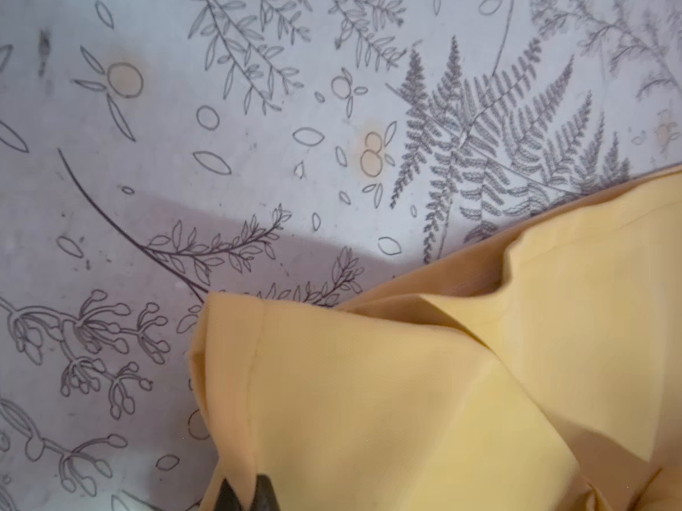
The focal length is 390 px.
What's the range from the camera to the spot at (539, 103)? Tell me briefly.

Looks like 18.1 cm.

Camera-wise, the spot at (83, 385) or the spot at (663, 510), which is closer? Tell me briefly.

The spot at (83, 385) is nearer the lens.

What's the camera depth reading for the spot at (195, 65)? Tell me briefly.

The depth is 10.0 cm.

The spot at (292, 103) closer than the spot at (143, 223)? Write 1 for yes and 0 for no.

0

